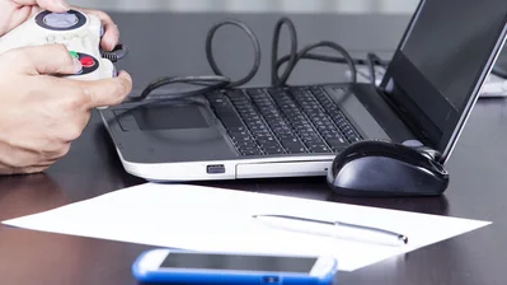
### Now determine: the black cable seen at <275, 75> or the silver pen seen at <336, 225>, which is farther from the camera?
The black cable is the more distant one.

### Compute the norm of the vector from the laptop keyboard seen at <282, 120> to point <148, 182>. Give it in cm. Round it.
Just about 16cm.

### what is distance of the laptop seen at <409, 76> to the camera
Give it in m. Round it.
I'd say 1.72m.

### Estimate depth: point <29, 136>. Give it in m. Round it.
About 1.52m from the camera.

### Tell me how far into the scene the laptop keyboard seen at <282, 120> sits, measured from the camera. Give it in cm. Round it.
Roughly 163cm from the viewpoint.

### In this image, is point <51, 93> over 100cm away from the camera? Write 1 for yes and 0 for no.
1

